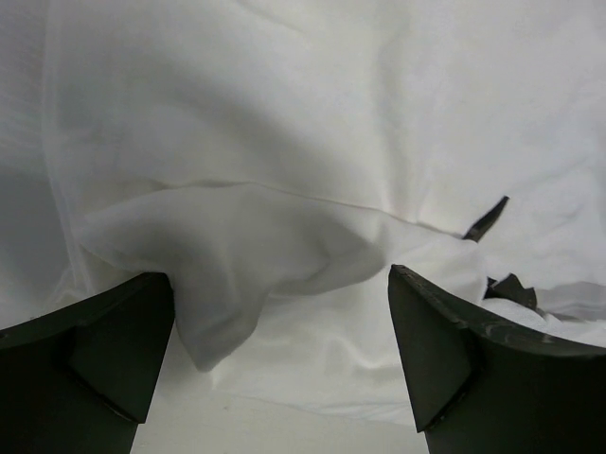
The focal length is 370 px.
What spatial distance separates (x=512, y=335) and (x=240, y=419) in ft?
0.62

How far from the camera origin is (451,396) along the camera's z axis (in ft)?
0.29

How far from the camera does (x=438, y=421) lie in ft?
0.32

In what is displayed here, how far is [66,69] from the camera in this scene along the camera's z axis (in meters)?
0.11

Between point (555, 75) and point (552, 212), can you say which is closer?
point (555, 75)

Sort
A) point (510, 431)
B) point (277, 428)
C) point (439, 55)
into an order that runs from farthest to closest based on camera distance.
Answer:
point (277, 428), point (439, 55), point (510, 431)

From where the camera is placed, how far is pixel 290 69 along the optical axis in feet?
0.42

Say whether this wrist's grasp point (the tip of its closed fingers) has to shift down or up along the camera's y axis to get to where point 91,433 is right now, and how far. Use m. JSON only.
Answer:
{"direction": "down", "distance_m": 0.032}

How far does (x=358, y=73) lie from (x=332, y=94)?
0.039 ft

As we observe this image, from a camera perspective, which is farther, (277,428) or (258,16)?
(277,428)

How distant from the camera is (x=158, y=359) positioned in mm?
128

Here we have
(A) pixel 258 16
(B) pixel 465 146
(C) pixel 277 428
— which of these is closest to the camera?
(A) pixel 258 16

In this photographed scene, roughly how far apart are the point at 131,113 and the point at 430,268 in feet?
0.50

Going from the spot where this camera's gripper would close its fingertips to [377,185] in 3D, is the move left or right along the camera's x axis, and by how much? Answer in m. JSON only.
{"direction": "right", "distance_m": 0.041}

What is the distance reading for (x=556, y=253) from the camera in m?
0.23

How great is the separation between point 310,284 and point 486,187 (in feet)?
0.32

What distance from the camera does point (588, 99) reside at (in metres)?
0.17

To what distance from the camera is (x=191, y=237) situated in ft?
0.46

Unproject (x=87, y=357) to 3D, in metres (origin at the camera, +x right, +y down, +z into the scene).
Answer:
(-0.049, 0.030, 0.086)

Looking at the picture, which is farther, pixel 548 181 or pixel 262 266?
pixel 548 181

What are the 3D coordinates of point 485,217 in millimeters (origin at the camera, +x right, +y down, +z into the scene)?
(98, -7, 191)

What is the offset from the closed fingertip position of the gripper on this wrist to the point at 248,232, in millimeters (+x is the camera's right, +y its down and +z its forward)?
(-14, -16, 1)

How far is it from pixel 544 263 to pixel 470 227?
75mm

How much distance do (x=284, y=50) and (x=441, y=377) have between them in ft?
0.36

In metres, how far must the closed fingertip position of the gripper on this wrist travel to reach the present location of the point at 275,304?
0.03

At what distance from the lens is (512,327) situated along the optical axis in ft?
0.28

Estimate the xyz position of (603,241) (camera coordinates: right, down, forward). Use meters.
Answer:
(0.195, 0.007, 0.233)
